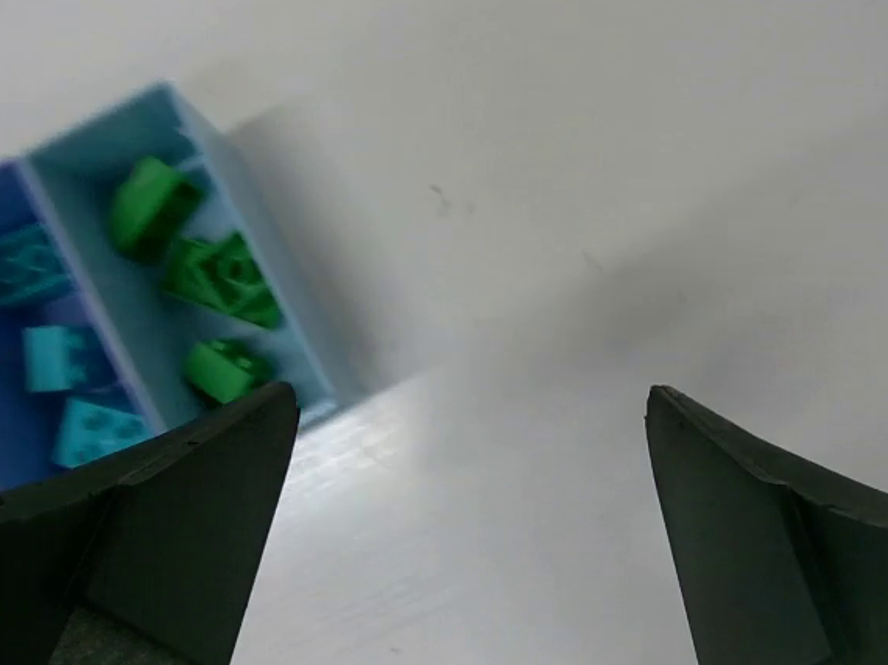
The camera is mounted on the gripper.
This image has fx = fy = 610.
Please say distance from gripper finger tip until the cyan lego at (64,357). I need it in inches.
9.8 in

